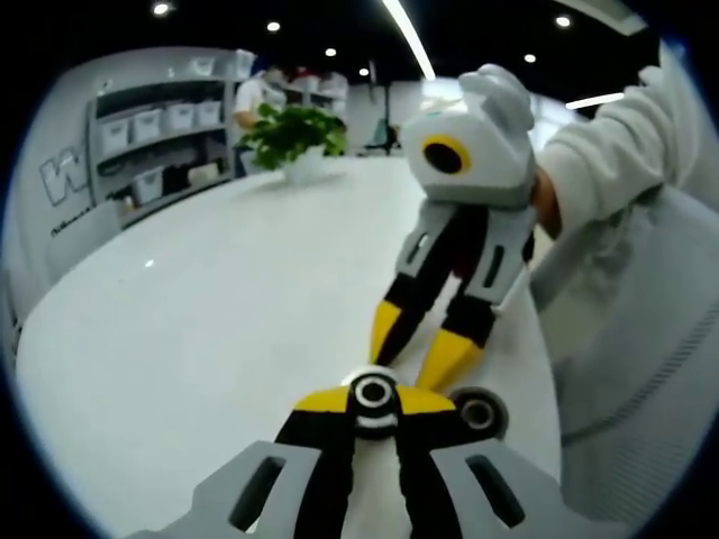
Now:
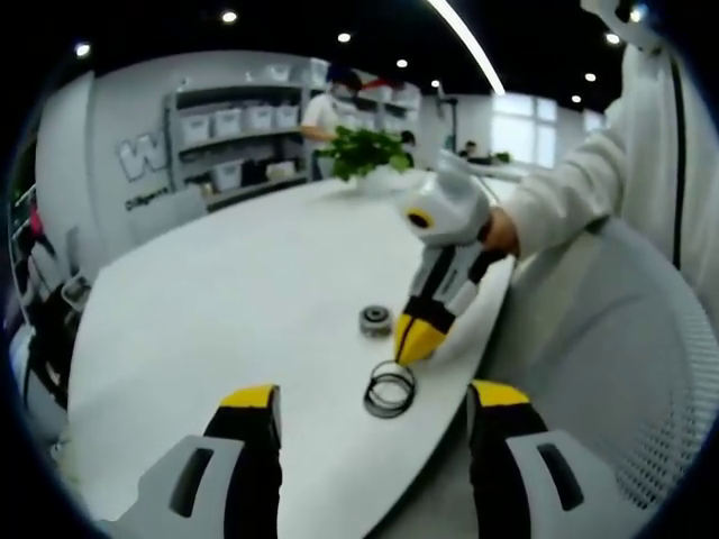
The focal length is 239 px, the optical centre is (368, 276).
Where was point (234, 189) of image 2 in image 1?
[155, 200]
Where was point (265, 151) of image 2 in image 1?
[187, 154]
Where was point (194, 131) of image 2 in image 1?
[113, 139]
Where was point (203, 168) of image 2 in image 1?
[124, 181]
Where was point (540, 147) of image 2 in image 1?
hidden
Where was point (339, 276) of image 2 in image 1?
[276, 305]
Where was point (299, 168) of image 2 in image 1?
[222, 170]
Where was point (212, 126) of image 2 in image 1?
[131, 131]
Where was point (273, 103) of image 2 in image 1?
[194, 101]
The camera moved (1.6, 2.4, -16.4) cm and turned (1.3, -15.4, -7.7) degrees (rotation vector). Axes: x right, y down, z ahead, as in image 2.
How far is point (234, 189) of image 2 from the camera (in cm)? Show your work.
In image 1: (155, 200)
Lens distortion: too large to triangulate
Estimated depth ≈ 193.6 cm
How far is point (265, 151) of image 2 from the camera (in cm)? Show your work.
In image 1: (187, 154)
Lens distortion: too large to triangulate
Estimated depth ≈ 244.1 cm
